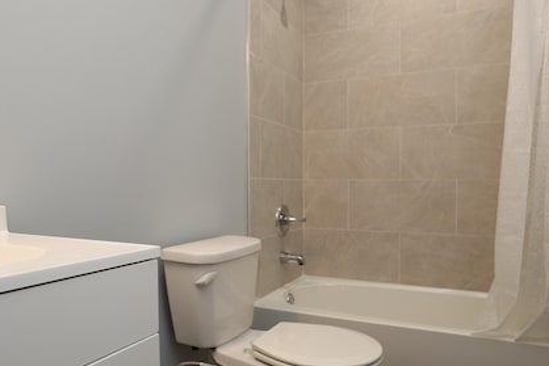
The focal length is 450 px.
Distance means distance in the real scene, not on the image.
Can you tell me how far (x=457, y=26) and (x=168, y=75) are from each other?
1.56 meters

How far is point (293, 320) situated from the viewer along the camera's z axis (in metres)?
2.00

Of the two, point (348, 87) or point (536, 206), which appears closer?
point (536, 206)

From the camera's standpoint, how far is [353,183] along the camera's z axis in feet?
8.37

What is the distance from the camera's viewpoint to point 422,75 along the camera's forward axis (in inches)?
94.5

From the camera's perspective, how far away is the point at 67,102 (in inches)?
47.4

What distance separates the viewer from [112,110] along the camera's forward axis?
1.34 metres

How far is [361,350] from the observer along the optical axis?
4.59 feet

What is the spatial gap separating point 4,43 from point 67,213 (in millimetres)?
443

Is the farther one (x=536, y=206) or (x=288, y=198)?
(x=288, y=198)

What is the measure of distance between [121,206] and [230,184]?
2.09ft

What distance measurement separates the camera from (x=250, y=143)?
207cm

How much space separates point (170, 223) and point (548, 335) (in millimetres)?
1430

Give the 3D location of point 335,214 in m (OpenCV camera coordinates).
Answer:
(0.35, 0.18, 2.60)

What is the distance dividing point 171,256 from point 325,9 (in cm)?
180

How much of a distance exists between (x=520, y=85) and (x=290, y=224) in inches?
50.0

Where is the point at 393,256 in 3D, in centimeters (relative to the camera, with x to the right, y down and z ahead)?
(65, 41, 247)

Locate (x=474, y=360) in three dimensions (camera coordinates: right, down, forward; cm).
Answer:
(75, 67, 169)

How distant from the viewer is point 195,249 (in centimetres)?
149

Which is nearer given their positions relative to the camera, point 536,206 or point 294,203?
point 536,206

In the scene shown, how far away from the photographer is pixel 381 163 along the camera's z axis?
2.49 metres
